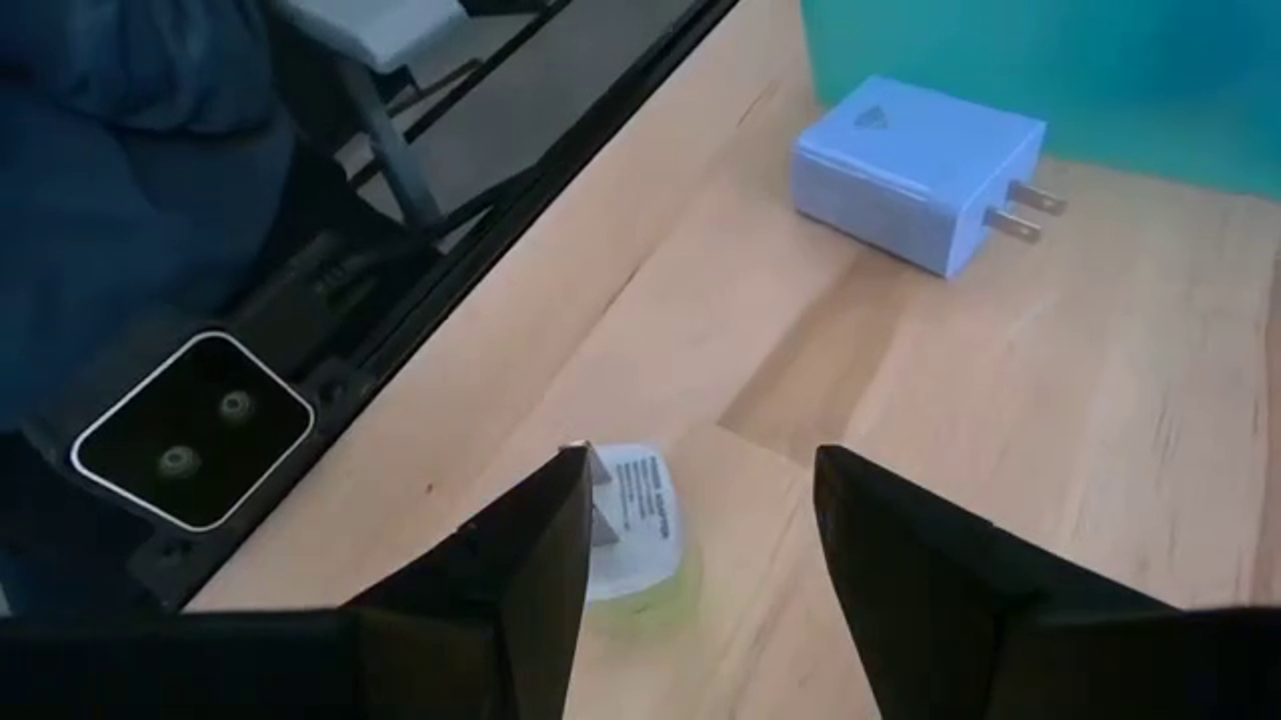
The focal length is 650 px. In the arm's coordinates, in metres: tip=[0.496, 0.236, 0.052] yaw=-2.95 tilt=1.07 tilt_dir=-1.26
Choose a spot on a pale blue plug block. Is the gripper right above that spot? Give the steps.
Pale blue plug block: at (909, 161)
Where the gripper would land: (747, 590)
Gap right in the image ~ 0.060 m
Gap up in the image ~ 0.108 m
Image right, in the arm's axes = (cos(yaw), sin(yaw)) = (cos(-2.95), sin(-2.95)) = (-0.982, -0.190)
Image up, in the arm's axes = (-sin(yaw), cos(yaw)) = (0.190, -0.982)
Move = gap right * image right + gap up * image up = 0.060 * (-0.982, -0.190) + 0.108 * (0.190, -0.982) = (-0.038, -0.117) m
New position = tip + move = (0.496, 0.236) + (-0.038, -0.117) = (0.458, 0.119) m
Distance to move = sqrt((-0.038)**2 + (-0.117)**2) = 0.123 m
Lined up (within 0.02 m)? 0.123 >= 0.02, so no
